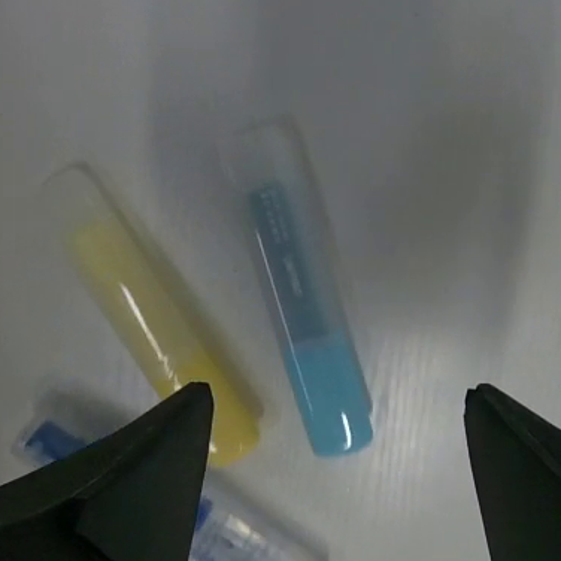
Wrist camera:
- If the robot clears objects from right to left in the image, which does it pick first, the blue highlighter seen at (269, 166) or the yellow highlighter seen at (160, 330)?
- The blue highlighter.
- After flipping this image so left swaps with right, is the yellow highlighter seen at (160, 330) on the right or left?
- Right.
